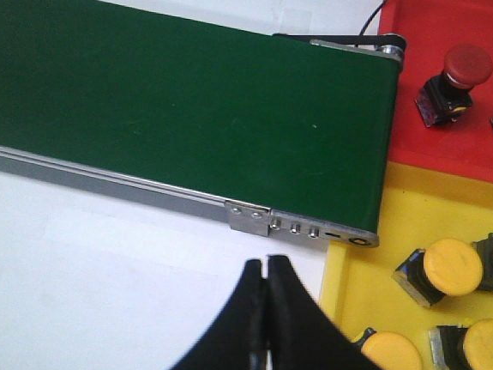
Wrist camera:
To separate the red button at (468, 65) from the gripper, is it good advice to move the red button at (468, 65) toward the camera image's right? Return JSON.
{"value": "yes"}
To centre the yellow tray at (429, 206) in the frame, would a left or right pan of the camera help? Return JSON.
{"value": "right"}
